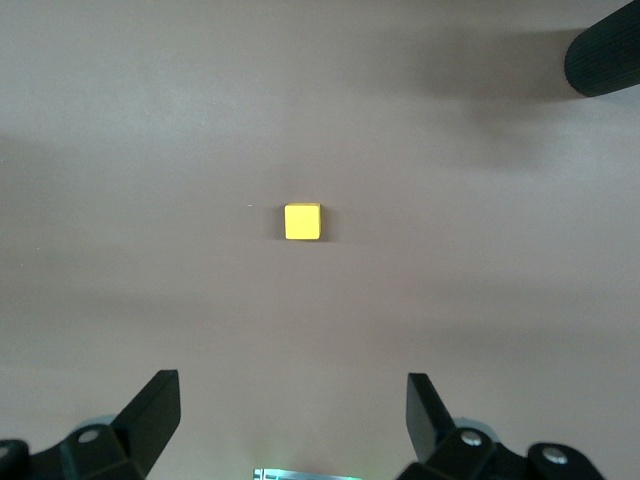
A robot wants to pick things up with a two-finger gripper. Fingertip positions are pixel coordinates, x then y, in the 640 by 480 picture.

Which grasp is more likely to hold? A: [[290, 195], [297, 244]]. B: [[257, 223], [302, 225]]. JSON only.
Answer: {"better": "A", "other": "finger_hits_object"}

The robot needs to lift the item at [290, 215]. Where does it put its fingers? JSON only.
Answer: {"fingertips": [[281, 219], [326, 219]]}

